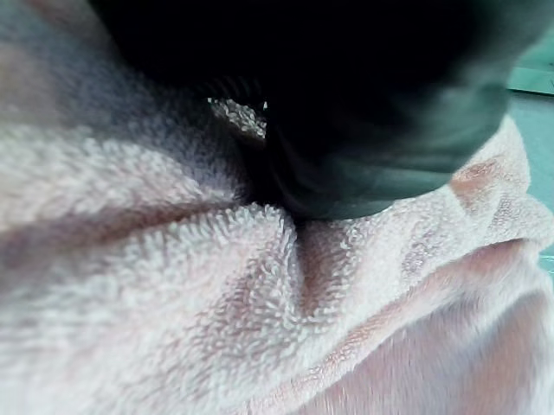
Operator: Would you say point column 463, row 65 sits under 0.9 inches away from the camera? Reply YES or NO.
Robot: NO
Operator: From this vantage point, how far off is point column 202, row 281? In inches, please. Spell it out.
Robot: Three inches
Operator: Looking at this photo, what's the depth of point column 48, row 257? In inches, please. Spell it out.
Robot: Two inches
